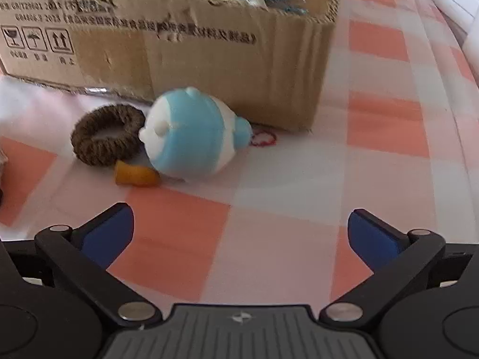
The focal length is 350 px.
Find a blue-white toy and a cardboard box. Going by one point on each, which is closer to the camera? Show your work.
Blue-white toy: at (191, 133), depth ≈ 15.6 cm
Cardboard box: at (136, 46), depth ≈ 18.5 cm
Depths: 15.6 < 18.5
Closer to the camera: blue-white toy
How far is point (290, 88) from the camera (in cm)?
18.0
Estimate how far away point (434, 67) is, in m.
0.270
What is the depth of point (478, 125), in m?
0.222
